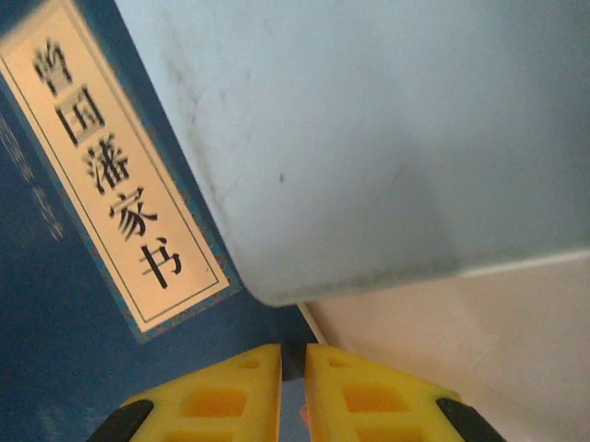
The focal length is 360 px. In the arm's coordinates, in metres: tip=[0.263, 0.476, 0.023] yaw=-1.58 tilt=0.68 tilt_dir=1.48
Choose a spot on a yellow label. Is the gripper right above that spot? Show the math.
Yellow label: at (146, 237)
Spot straight below the gripper: (297, 361)
Gap right in the picture ≈ -0.041 m
Gap up in the picture ≈ 0.029 m
Picture right, in the arm's axes = (cos(yaw), sin(yaw)) = (cos(-1.58), sin(-1.58)) = (-0.009, -1.000)
Picture up, in the arm's axes = (-sin(yaw), cos(yaw)) = (1.000, -0.009)
Move = gap right × picture right + gap up × picture up = -0.041 × (-0.009, -1.000) + 0.029 × (1.000, -0.009) = (0.029, 0.041) m
Target = tip + move = (0.263, 0.476) + (0.029, 0.041) = (0.292, 0.517) m
Length of the move = √(0.029² + 0.041²) = 0.050 m
Lined up (within 0.02 m)? 0.050 ≥ 0.02, so no
